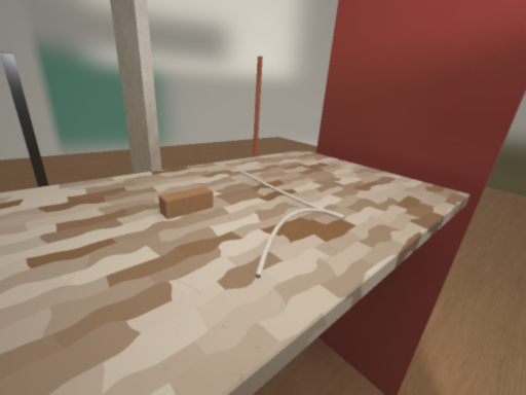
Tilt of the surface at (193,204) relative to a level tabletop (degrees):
90
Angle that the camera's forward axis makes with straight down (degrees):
67
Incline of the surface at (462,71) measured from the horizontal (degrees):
90
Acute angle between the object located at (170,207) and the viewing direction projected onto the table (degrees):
47
